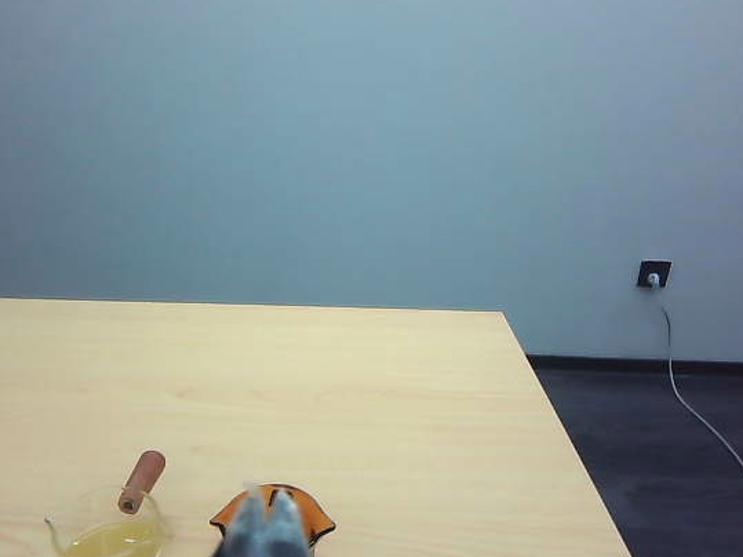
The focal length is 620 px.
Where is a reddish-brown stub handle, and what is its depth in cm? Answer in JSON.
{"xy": [146, 472], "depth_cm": 42.6}
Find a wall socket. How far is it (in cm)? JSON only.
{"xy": [660, 268], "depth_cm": 200.6}
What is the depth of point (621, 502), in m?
1.574
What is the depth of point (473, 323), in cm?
74.3
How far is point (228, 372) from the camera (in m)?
0.625
